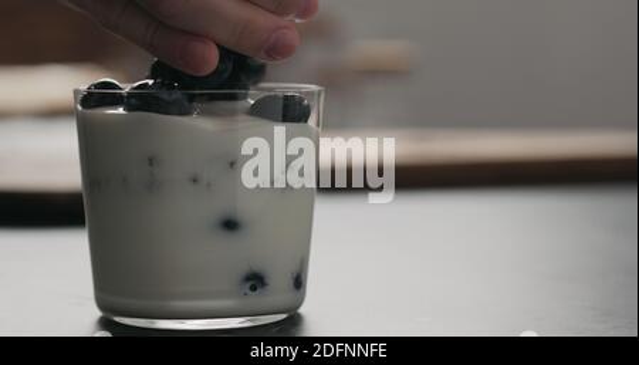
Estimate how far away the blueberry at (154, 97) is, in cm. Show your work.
Edge pixels: (123, 99), (192, 106)
True span ≈ 2.3 cm
Span in the image = √((192 - 123)² + (106 - 99)²) = 69 px
Focal length ≈ 1640 px
Depth = focal length · true span / span in the image = 1640 · 2.3 / 69 = 54.7 cm
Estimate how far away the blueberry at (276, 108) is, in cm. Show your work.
Edge pixels: (250, 106), (311, 109)
True span ≈ 2.0 cm
Span in the image = √((311 - 250)² + (109 - 106)²) = 61 px
Depth = focal length · true span / span in the image = 1640 · 2.0 / 61 = 53.8 cm
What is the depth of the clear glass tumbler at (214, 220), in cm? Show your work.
Edge pixels: (199, 91), (199, 330)
True span ≈ 7.9 cm
Span in the image = 330 - 91 = 239 px
Depth = focal length · true span / span in the image = 1640 · 7.9 / 239 = 54.2 cm
